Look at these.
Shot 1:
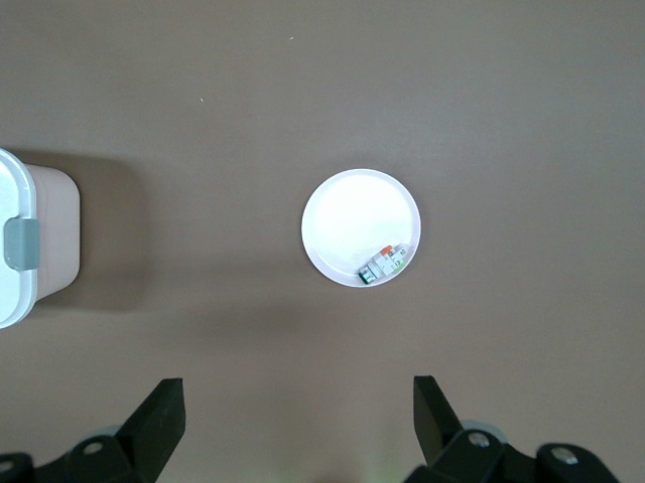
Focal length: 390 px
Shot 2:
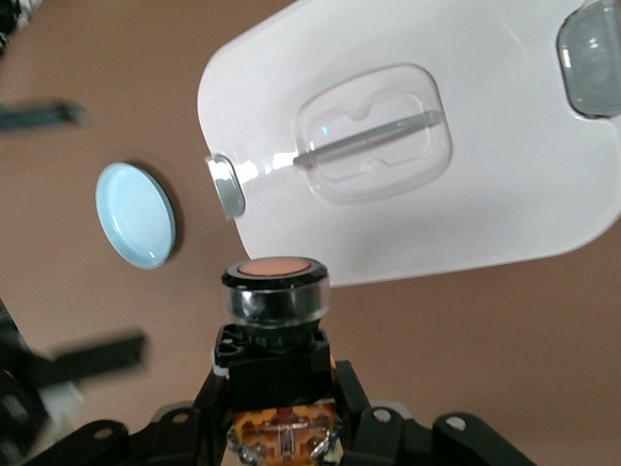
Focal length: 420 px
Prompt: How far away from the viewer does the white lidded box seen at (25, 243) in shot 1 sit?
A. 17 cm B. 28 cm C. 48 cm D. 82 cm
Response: C

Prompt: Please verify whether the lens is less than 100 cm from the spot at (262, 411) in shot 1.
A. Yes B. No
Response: A

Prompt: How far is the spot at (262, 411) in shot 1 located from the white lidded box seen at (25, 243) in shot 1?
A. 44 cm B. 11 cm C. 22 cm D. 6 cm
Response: A

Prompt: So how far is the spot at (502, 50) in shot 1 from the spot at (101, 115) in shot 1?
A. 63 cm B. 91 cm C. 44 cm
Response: A

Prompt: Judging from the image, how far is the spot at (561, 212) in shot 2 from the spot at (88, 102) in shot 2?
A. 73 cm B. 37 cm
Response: A

